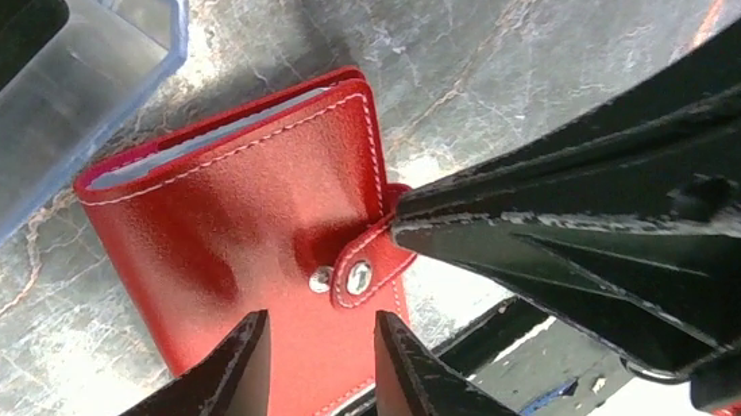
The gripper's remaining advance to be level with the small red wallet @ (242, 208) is 0.018 m.
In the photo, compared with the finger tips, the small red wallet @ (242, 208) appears higher.
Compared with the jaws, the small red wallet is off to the left.
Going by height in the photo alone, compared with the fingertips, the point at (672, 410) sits lower.
